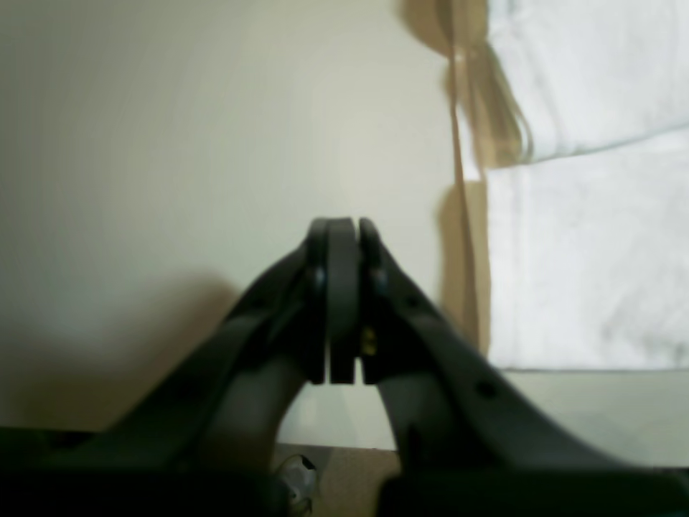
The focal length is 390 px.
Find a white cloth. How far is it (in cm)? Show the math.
Pixel: (639, 232)
Edges: (639, 143), (641, 368)
Apparent size = sqrt((641 - 639)**2 + (368 - 143)**2) = 225 px
True size ~ 9.2 cm
Depth = focal length * true size / apparent size = 390 * 9.2 / 225 = 15.9 cm
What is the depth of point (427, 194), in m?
0.183
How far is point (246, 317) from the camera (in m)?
0.083
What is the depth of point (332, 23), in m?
0.197
